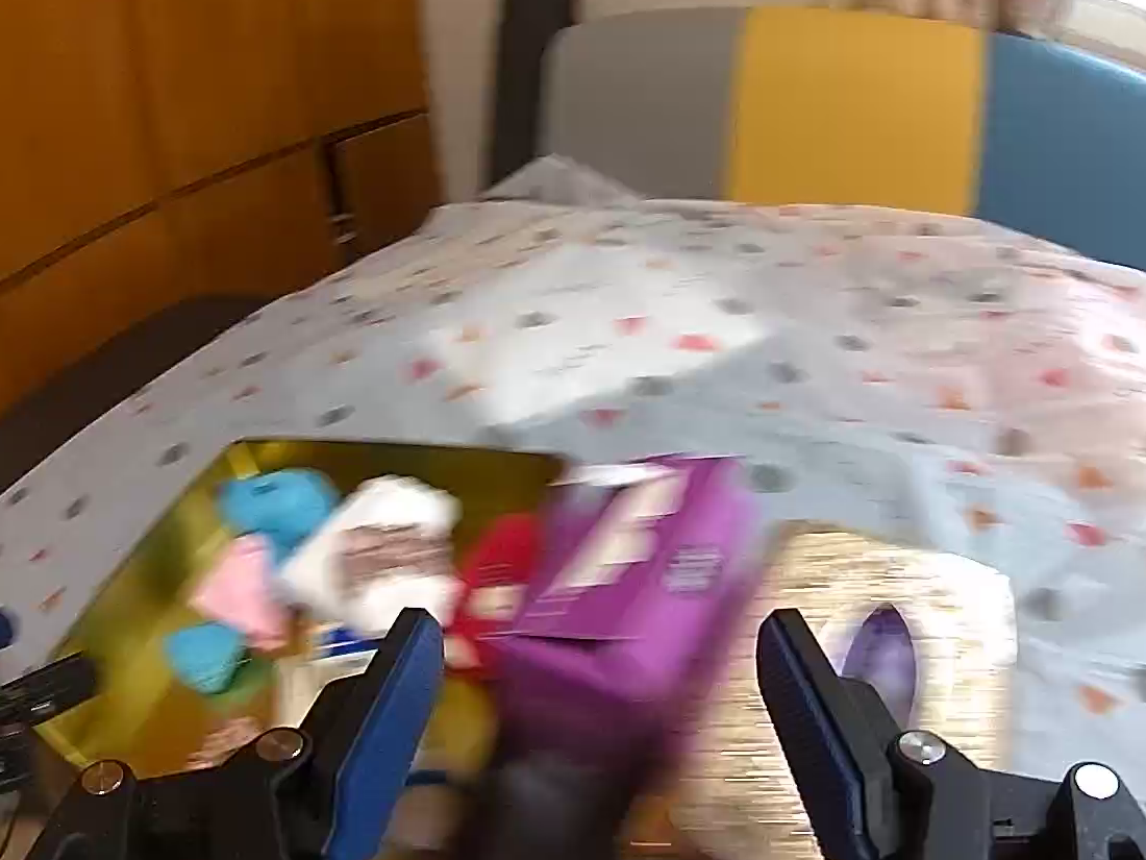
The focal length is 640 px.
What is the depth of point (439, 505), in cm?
34.0
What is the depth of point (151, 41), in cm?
75.2
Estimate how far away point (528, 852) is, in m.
0.24
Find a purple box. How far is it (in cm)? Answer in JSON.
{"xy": [609, 653], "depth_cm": 19.0}
